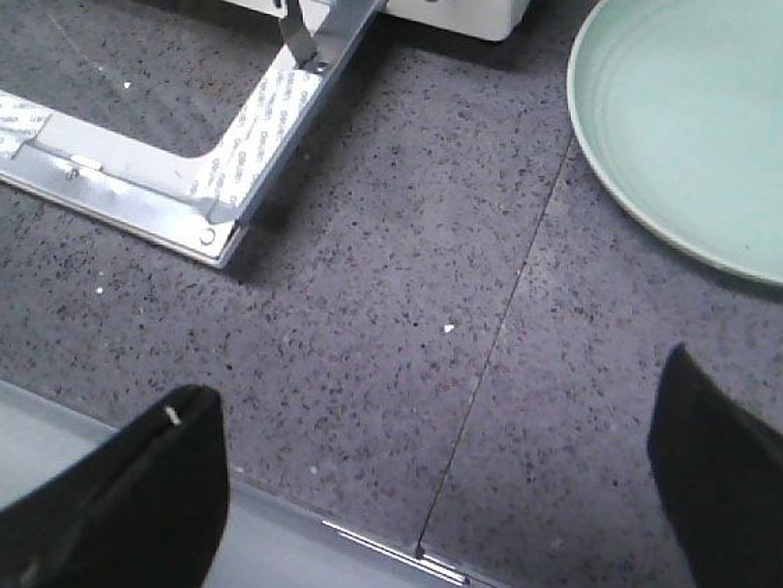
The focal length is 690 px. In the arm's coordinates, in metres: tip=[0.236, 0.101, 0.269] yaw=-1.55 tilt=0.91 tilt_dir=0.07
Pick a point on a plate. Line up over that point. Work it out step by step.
Plate: at (720, 69)
Where the gripper would land: (467, 557)
Offset right in the image ≈ 0.138 m
Offset up in the image ≈ 0.221 m
Image right, in the arm's axes = (cos(yaw), sin(yaw)) = (cos(-1.55), sin(-1.55)) = (0.021, -1.000)
Image up, in the arm's axes = (-sin(yaw), cos(yaw)) = (1.000, 0.021)
Move = offset right * image right + offset up * image up = 0.138 * (0.021, -1.000) + 0.221 * (1.000, 0.021) = (0.224, -0.133) m
New position = tip + move = (0.236, 0.101) + (0.224, -0.133) = (0.460, -0.032) m
Length of the move = sqrt(0.224^2 + (-0.133)^2) = 0.261 m
Already lined up (within 0.02 m)? 0.261 >= 0.02, so no
